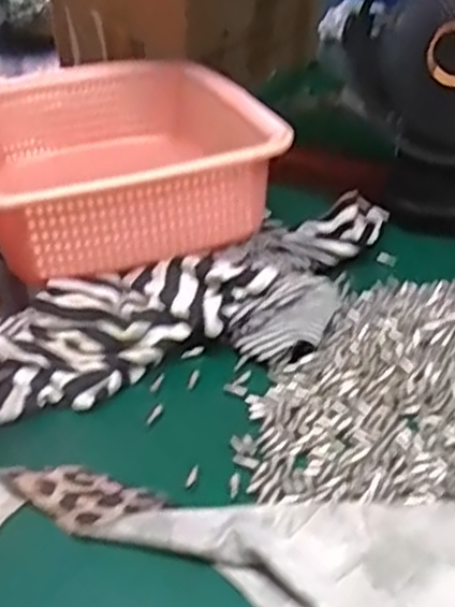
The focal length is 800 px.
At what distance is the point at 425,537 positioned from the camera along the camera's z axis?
373 mm

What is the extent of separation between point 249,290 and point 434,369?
0.410 ft

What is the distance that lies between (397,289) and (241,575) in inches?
10.07

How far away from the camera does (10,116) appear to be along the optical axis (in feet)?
2.298

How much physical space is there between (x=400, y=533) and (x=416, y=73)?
0.354m

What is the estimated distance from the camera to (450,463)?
1.349ft

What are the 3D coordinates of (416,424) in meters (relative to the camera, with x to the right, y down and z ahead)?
(0.107, 0.068, 0.448)

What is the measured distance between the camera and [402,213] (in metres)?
0.643

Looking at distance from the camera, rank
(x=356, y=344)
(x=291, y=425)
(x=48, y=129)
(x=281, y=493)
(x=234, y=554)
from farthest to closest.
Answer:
1. (x=48, y=129)
2. (x=356, y=344)
3. (x=291, y=425)
4. (x=281, y=493)
5. (x=234, y=554)

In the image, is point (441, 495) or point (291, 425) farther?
point (291, 425)

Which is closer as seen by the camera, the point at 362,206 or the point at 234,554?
the point at 234,554

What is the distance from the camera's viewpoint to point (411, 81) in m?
0.591

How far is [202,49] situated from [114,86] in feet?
0.324

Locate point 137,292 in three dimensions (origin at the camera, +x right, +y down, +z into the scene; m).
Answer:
(-0.057, -0.007, 0.511)

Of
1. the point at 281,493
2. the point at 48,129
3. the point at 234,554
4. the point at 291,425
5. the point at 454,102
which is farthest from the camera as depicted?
the point at 48,129

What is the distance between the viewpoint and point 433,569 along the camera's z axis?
35.9 centimetres

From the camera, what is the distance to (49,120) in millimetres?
719

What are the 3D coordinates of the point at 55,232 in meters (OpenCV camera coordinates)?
(-0.105, -0.043, 0.496)

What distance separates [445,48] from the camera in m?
0.544

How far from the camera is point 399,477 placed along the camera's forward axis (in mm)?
411

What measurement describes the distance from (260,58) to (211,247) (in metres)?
0.404

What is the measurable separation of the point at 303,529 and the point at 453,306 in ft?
0.677
